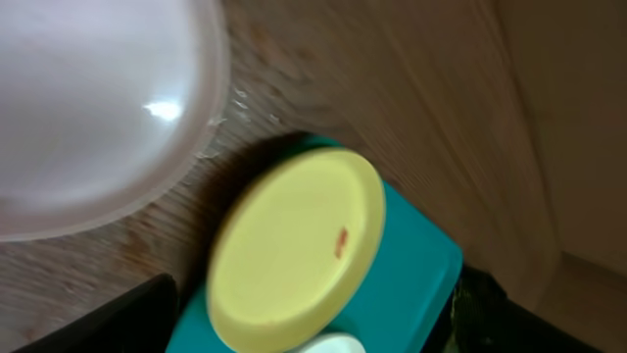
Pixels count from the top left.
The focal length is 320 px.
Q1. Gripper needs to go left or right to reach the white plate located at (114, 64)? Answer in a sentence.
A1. Aligning the TCP with the white plate located at (114, 64) requires a shift to the left.

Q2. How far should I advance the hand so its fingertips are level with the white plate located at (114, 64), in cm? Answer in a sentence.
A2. For the fingertips to be even with the white plate located at (114, 64), the arm must advance 11.4 cm.

